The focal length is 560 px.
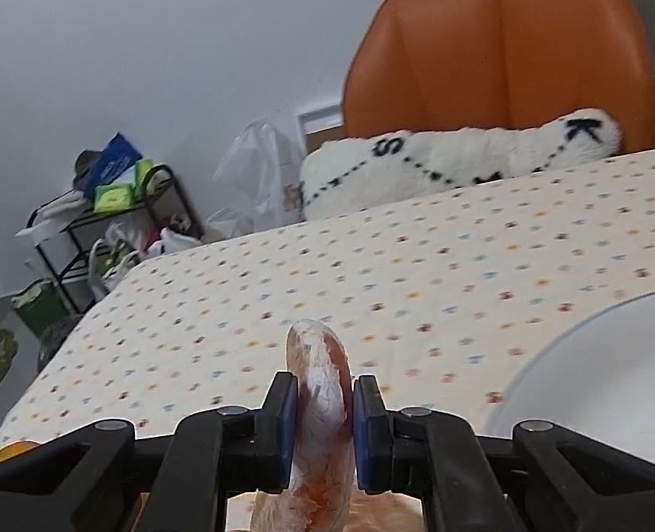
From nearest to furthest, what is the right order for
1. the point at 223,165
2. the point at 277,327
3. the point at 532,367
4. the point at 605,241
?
the point at 532,367 → the point at 605,241 → the point at 277,327 → the point at 223,165

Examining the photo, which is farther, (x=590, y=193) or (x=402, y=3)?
(x=402, y=3)

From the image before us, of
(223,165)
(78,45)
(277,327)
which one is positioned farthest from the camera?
(78,45)

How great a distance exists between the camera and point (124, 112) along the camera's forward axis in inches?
73.34

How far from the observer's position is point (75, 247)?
2153 mm

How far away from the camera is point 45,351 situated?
1.849 meters

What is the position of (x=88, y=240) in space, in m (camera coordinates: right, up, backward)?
(-0.951, 0.097, -2.091)

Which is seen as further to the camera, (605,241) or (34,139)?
(34,139)

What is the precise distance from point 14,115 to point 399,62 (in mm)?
1823

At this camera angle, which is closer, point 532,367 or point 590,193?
point 532,367

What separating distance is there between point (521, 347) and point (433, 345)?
55mm

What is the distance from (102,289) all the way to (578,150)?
1581mm

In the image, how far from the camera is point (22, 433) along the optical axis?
38.9cm

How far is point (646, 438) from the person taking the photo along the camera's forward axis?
0.695ft

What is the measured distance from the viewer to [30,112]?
1929mm

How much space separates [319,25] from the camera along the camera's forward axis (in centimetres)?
158.4

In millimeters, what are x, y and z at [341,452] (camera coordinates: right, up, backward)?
(3, -43, -123)

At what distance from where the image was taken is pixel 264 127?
160.7 centimetres

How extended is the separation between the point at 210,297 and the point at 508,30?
1.817ft

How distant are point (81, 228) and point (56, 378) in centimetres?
182.2

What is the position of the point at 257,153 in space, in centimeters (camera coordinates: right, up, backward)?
(-20.4, 32.7, -159.7)

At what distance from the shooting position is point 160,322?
46.6 centimetres

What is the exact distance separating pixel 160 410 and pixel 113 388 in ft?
0.214
